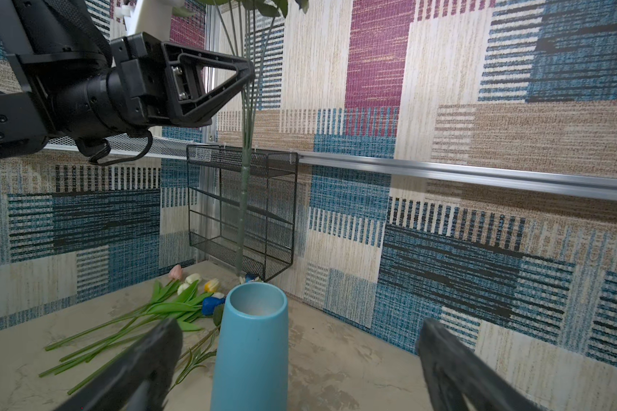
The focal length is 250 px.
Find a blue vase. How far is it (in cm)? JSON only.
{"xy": [250, 376], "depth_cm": 25.3}
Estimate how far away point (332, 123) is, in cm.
64.1
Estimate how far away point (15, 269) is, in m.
0.55
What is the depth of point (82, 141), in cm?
25.4
